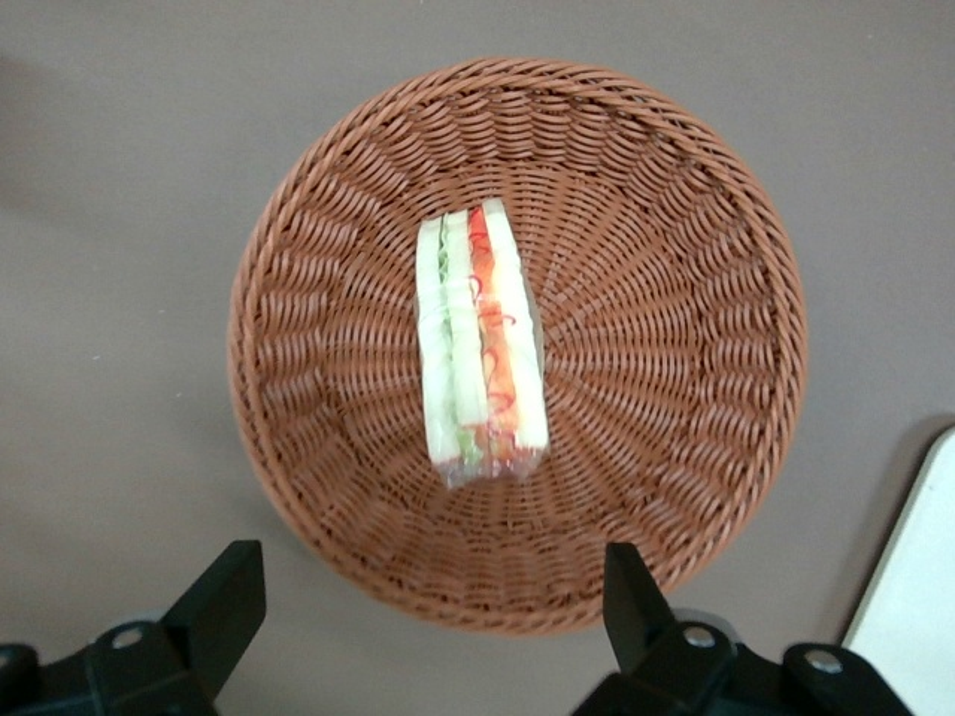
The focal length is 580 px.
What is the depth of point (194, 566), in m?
0.353
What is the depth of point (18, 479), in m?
0.347
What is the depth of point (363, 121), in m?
0.281
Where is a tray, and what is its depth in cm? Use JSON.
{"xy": [918, 597], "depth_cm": 36.0}
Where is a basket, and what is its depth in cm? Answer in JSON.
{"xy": [670, 343], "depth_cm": 33.2}
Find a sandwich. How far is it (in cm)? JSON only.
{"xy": [478, 360], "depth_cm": 23.5}
